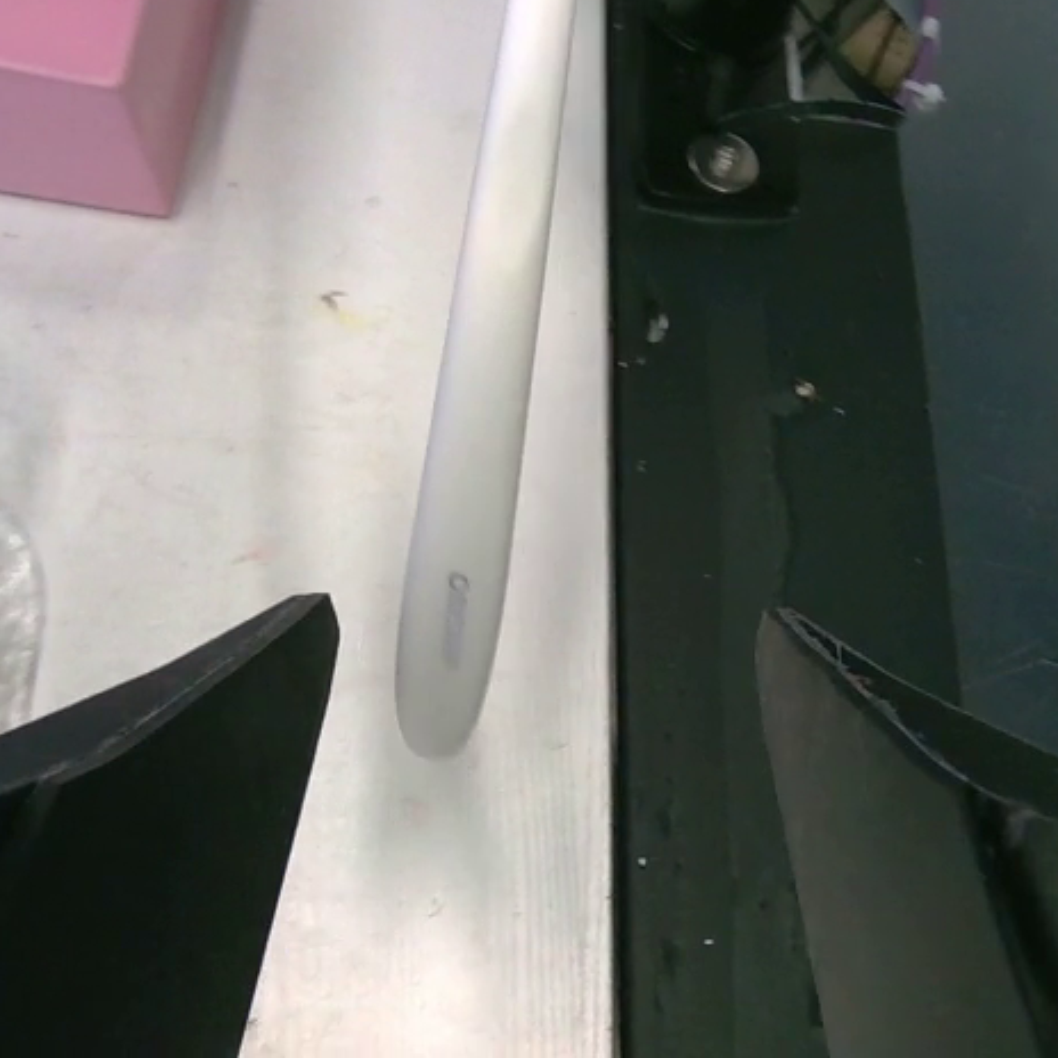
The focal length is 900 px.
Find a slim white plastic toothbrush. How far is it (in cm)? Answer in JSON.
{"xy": [457, 566], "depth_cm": 12.6}
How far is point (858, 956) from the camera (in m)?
0.097
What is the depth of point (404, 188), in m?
0.356
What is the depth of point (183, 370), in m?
0.320
